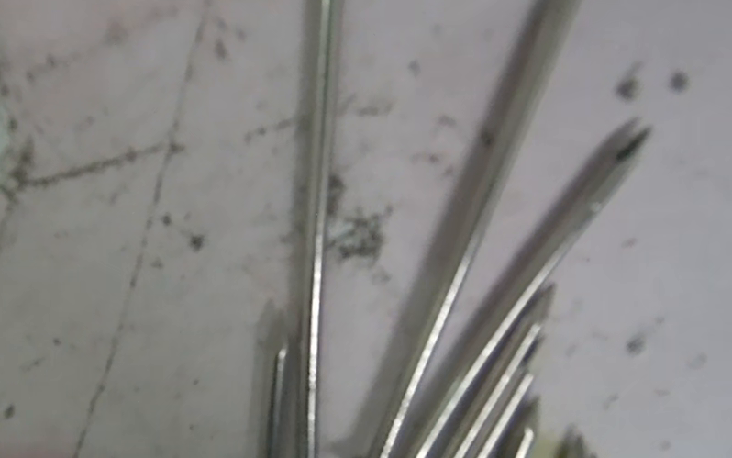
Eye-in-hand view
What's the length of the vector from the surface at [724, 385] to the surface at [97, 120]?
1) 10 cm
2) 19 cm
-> 1) 10 cm
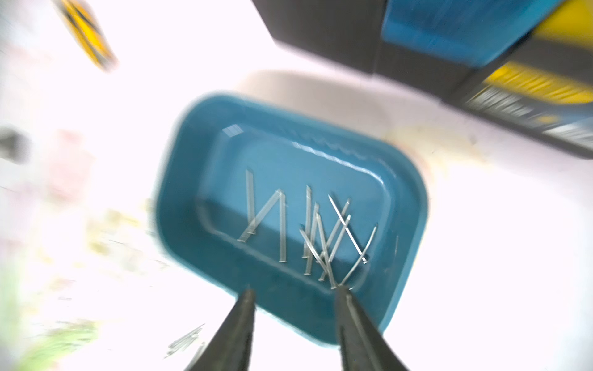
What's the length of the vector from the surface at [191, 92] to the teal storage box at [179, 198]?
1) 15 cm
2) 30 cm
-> 1) 15 cm
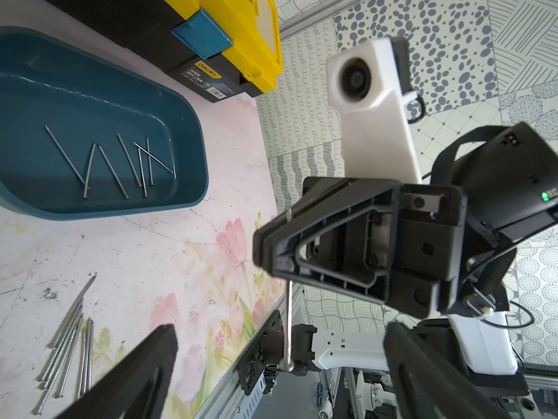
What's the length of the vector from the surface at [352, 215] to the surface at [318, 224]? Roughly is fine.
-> 2 cm
